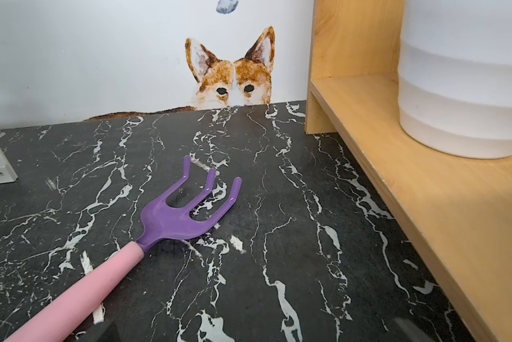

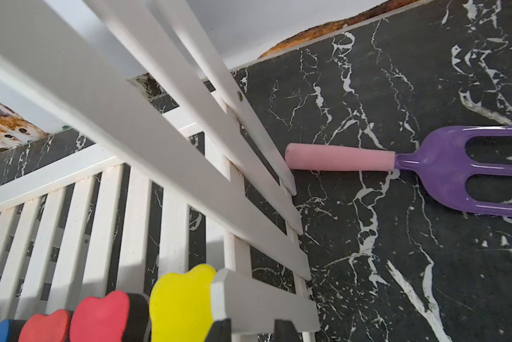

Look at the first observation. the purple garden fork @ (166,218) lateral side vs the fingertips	Left.
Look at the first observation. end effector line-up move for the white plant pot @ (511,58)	6 in to the right / 3 in up.
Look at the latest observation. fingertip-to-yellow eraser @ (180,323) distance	2 in.
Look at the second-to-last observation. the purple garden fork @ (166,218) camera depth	11 in.
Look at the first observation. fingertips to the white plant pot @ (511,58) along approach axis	4 in.
